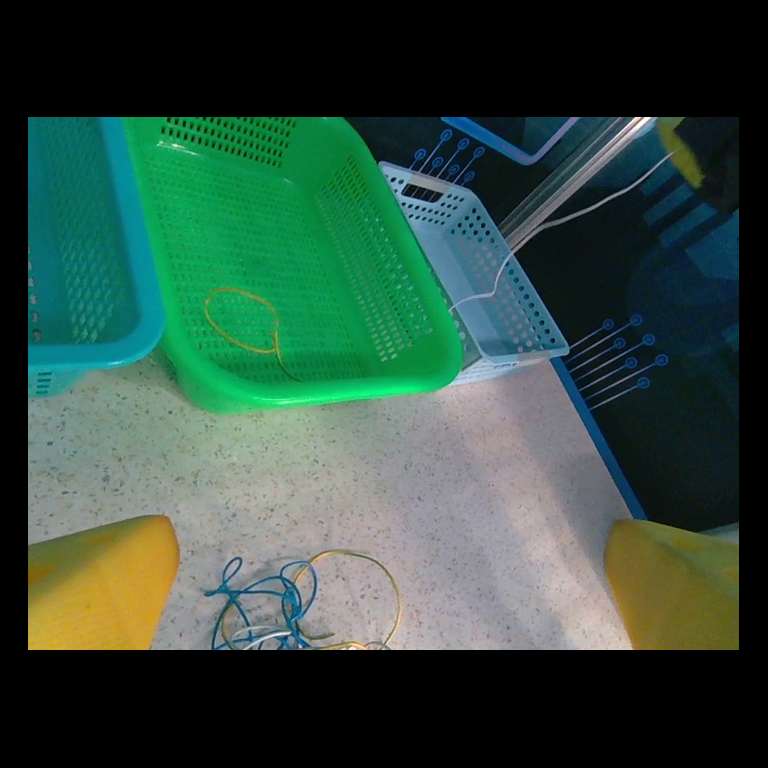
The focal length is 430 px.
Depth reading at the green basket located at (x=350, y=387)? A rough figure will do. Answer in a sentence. It's about 30 centimeters away.
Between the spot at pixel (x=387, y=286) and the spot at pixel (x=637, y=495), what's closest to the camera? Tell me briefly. The spot at pixel (x=387, y=286), I think.
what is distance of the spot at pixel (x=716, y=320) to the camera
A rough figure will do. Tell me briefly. Somewhere near 60 centimeters.
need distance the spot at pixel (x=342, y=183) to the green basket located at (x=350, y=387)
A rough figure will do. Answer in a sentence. It comes to 31 centimeters.
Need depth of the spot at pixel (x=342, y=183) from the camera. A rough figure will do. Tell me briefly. Looks like 50 centimeters.
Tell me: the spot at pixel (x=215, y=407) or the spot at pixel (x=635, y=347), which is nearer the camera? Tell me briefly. Should be the spot at pixel (x=215, y=407).
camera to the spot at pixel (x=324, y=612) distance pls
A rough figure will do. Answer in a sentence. I'd estimate 31 centimeters.
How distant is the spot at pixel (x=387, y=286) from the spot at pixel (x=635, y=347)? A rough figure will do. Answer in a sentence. My estimate is 46 centimeters.
